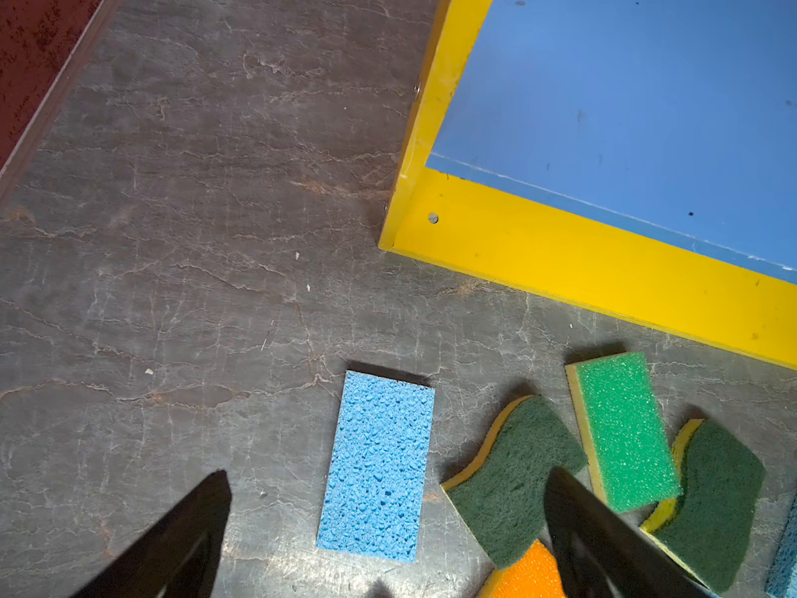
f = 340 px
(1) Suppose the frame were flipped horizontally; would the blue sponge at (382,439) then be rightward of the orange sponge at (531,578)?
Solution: Yes.
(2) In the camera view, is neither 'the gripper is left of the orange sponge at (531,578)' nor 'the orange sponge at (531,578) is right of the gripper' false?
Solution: Yes.
